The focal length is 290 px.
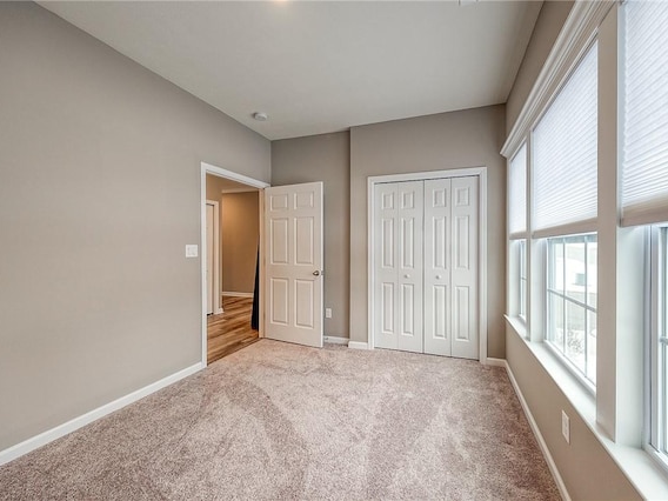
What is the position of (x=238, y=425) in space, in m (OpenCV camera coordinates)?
(-0.64, 1.19, 2.00)

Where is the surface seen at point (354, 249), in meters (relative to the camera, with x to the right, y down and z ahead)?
(0.27, -0.01, 3.54)

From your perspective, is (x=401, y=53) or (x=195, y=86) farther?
(x=195, y=86)

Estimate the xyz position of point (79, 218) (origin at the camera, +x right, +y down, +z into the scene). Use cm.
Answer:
(-172, -22, 206)

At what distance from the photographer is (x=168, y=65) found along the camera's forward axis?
2450 millimetres

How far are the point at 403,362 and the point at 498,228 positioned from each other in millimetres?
1705

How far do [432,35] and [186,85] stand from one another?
219 centimetres

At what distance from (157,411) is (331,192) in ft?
9.12

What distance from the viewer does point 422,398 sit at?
2.26 meters

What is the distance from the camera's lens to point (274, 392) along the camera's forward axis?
2.43 m

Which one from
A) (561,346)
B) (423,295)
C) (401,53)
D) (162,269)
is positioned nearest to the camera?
(561,346)

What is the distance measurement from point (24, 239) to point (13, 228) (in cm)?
7

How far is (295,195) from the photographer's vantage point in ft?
12.2

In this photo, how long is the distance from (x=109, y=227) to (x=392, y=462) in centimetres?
249

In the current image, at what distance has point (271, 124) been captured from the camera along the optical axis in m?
3.50

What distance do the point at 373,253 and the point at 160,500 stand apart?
2.67 metres

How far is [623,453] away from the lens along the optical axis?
0.89 metres

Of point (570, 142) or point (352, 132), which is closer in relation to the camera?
point (570, 142)

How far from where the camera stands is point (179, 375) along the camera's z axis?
2.75 m

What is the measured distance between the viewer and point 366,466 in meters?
1.57

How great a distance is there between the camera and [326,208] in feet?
12.3

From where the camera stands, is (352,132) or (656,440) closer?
(656,440)

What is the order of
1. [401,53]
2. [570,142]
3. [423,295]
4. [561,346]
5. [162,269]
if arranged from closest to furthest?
[570,142]
[561,346]
[401,53]
[162,269]
[423,295]
